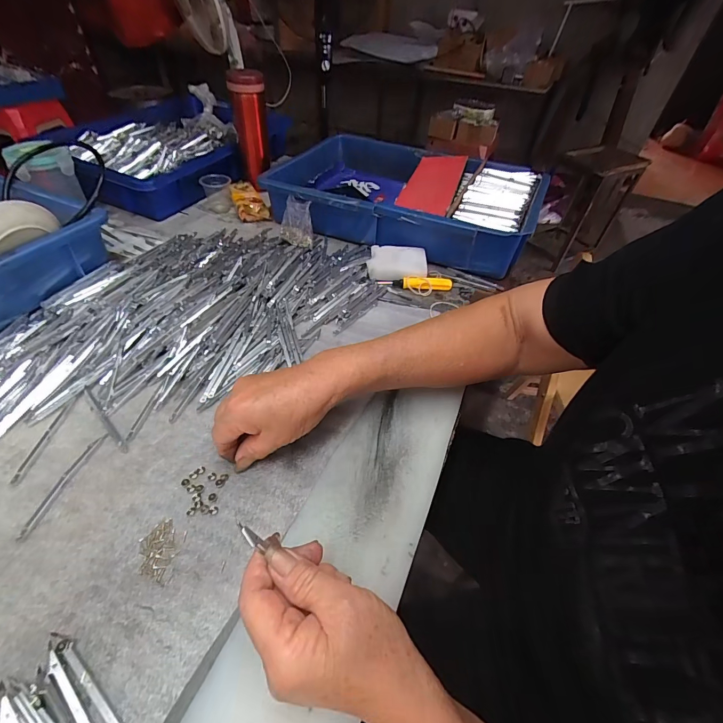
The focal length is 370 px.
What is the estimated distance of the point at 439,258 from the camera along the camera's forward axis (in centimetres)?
54.4

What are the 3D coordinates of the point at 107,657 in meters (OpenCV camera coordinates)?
(-0.159, 0.186, 0.229)

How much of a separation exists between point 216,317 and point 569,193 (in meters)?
1.888

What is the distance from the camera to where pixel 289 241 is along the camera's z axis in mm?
575

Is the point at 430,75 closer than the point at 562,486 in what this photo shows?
No

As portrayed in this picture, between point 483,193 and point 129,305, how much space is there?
0.516m

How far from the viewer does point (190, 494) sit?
11.92 inches

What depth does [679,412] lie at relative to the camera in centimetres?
20.3

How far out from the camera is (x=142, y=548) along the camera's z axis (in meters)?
0.273

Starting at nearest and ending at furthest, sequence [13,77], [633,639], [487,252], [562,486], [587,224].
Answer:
[633,639] → [562,486] → [487,252] → [13,77] → [587,224]

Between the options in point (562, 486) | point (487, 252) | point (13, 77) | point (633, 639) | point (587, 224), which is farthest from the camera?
point (587, 224)

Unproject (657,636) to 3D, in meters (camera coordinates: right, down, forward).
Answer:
(0.144, 0.135, 0.179)

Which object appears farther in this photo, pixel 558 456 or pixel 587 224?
pixel 587 224

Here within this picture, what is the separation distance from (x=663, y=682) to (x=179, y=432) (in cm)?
36.6

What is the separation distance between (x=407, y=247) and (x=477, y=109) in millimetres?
1231

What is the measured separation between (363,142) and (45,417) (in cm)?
65.7

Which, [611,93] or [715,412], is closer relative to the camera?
[715,412]

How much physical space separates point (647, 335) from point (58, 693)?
1.342 ft

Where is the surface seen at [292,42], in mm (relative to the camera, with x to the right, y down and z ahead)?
(-279, -1295, 1497)

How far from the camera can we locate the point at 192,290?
0.431 metres

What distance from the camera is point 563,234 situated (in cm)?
172.7

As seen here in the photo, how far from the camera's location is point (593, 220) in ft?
5.847

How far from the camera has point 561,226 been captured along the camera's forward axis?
5.649 ft
